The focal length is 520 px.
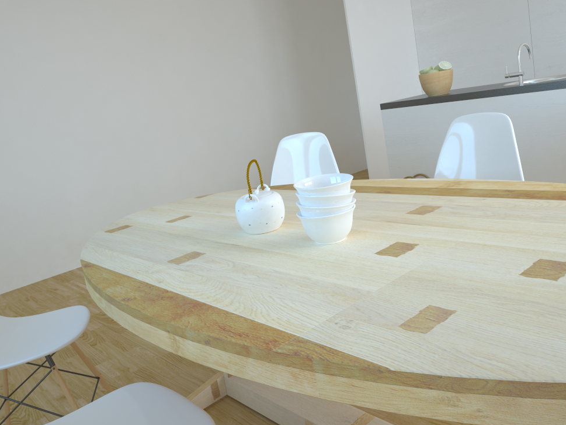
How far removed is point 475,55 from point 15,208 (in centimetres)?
410

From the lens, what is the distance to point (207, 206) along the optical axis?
209cm

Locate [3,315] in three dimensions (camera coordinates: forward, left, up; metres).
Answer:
(3.49, 1.86, -0.68)

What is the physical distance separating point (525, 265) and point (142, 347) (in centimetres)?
211

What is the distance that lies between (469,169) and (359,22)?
272cm

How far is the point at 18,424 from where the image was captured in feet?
7.02

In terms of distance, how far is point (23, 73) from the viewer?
3.96 m

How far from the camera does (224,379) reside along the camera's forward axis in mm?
2049

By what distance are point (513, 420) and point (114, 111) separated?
433cm

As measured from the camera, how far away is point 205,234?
5.35ft

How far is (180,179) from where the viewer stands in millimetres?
4916

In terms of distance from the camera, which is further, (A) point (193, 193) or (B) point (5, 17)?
(A) point (193, 193)

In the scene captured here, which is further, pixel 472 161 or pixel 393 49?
pixel 393 49

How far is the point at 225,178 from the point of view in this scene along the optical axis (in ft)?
17.2

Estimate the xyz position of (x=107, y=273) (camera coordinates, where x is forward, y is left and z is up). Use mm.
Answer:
(1391, 468, -161)

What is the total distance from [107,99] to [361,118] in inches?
87.3

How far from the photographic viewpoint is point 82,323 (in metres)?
1.78

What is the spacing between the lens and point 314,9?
593cm

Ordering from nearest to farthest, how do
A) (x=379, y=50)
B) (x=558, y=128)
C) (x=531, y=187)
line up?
(x=531, y=187) → (x=558, y=128) → (x=379, y=50)

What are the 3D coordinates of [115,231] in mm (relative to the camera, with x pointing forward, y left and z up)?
(1912, 616, -68)

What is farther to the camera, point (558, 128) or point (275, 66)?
point (275, 66)

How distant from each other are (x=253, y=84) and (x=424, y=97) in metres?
2.62

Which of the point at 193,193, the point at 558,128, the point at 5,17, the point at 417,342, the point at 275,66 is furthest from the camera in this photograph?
the point at 275,66
